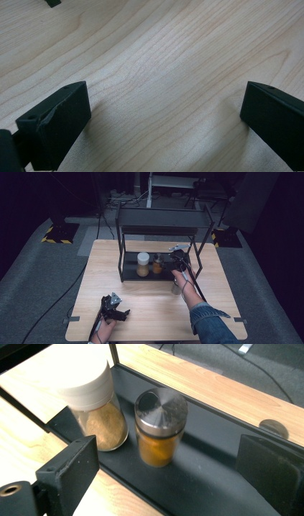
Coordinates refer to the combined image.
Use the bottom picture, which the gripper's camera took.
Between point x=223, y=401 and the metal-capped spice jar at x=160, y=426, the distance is 0.235 m.
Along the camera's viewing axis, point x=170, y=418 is 0.151 m out.
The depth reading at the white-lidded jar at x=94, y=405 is 0.163 m.
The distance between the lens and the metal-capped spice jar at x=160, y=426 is 0.148 m.
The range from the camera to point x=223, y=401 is 0.327 m.
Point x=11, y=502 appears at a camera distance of 0.048 m.
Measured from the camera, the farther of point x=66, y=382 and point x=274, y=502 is point x=66, y=382.
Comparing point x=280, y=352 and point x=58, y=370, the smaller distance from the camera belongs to point x=58, y=370.
